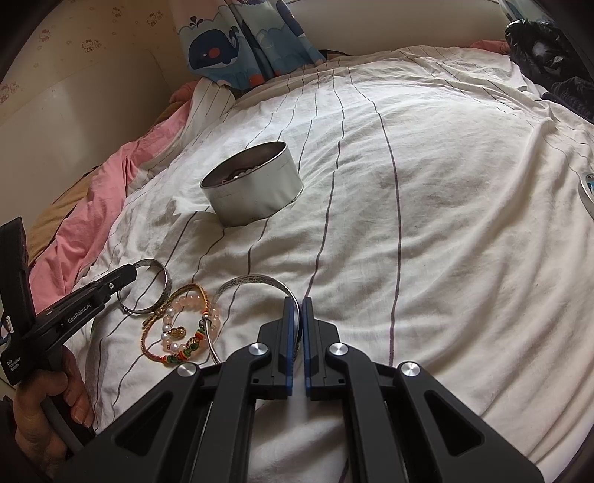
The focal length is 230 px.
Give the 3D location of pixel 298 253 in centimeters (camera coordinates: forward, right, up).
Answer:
(15.9, 0.0, -0.3)

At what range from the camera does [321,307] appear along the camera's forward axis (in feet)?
0.429

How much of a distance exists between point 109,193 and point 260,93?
612mm

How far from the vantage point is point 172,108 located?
2.257 feet

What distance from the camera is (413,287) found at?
0.372 feet

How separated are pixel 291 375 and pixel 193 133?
77.3 cm

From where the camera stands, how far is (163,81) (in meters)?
0.870

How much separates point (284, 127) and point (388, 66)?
46.7cm

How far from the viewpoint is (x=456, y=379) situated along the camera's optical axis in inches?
2.74

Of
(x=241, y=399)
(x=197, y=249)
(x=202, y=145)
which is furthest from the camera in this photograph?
(x=202, y=145)

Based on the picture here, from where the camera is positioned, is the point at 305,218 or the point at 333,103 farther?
the point at 333,103

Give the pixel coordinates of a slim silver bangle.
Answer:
(252, 279)

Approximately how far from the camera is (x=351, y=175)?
18.6cm

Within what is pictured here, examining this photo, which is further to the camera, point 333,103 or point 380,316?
point 333,103

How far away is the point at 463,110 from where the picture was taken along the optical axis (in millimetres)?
202

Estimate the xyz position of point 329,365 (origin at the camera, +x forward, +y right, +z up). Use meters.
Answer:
(0.074, 0.011, -0.041)

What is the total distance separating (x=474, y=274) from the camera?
0.094 meters

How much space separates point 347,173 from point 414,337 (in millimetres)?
147
